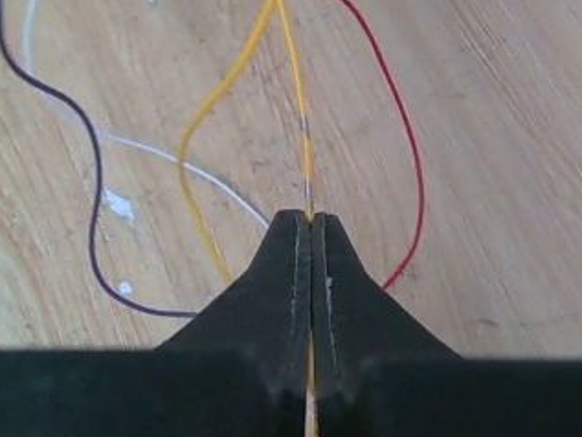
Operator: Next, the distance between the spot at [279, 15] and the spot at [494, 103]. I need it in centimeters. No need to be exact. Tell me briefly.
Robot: Close to 12 cm.
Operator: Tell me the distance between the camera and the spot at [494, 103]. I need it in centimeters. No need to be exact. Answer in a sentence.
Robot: The camera is 38 cm from the spot at [494, 103].
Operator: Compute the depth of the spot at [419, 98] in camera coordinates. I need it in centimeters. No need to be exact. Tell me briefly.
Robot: Looks like 37 cm.
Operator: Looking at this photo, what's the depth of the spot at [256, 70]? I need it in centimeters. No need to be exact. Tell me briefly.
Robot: 35 cm from the camera.
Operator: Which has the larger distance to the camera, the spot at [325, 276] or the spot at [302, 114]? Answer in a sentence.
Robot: The farther one is the spot at [302, 114].
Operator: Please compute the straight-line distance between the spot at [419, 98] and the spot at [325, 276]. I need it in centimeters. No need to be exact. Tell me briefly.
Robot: Just about 27 cm.
